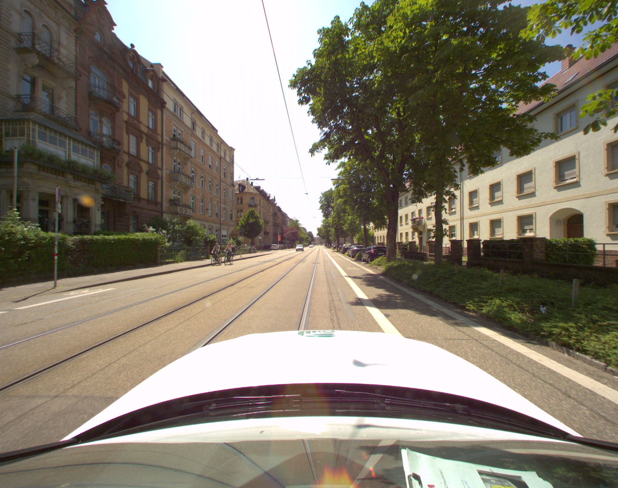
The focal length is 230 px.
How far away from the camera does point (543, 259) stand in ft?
30.3

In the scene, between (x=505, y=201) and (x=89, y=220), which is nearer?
(x=89, y=220)

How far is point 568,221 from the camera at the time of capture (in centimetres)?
1431

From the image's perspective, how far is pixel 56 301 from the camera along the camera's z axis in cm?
614

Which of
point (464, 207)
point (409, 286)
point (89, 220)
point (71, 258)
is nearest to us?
point (409, 286)

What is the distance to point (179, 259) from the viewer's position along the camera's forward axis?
18.7 meters

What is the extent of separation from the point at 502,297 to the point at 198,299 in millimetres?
7303

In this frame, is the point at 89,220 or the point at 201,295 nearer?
the point at 201,295

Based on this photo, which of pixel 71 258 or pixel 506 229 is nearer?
pixel 71 258

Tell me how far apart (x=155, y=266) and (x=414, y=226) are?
3135cm

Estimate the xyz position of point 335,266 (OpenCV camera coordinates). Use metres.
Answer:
(1.56, 1.63, 16.31)

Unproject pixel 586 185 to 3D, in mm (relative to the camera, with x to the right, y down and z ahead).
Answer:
(14948, -3065, 12660)

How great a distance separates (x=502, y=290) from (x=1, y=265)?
15.6 metres

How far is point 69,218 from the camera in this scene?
1425 cm

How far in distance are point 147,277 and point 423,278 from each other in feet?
39.7

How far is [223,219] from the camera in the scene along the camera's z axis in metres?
41.1

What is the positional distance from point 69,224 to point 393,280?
19220 millimetres

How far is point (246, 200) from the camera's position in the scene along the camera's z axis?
6243cm

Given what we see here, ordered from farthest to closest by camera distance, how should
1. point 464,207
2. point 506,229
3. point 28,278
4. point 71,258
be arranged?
1. point 464,207
2. point 506,229
3. point 71,258
4. point 28,278

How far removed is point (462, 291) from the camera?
239 inches

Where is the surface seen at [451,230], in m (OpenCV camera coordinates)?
(15.54, -1.32, 25.96)

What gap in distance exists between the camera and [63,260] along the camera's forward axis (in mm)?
10320

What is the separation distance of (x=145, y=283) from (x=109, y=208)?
15239 mm
